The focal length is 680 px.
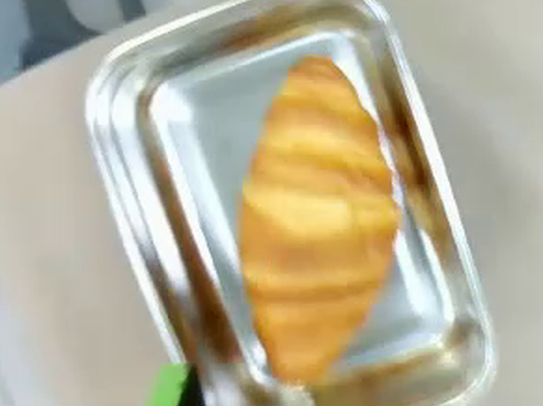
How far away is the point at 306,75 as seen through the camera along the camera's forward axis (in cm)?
27.5

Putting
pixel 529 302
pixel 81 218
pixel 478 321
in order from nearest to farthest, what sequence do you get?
1. pixel 478 321
2. pixel 529 302
3. pixel 81 218

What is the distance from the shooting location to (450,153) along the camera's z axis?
0.999 ft

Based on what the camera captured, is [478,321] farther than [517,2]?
No

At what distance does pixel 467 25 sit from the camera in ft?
0.962

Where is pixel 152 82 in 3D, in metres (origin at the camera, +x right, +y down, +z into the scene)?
(-0.054, -0.054, 0.299)

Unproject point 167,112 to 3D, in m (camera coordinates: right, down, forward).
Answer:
(-0.050, -0.042, 0.316)

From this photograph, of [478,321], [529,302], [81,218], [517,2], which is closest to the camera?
[478,321]

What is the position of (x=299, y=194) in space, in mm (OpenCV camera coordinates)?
(11, -3, 269)

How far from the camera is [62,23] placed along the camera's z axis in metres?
0.877

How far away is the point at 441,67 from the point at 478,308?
112mm

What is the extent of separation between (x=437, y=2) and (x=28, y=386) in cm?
136.2

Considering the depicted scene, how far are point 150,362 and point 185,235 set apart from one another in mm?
74

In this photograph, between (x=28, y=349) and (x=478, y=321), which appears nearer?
(x=478, y=321)

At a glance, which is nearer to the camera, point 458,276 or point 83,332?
point 458,276

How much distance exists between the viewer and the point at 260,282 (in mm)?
281

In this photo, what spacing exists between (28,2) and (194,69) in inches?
23.54

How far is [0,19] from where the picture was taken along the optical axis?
791 mm

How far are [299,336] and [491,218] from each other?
10.5cm

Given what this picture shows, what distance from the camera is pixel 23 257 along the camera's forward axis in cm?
34.5

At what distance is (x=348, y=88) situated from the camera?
27.6 centimetres

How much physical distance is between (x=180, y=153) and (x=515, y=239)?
0.165m

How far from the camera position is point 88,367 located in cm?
34.9
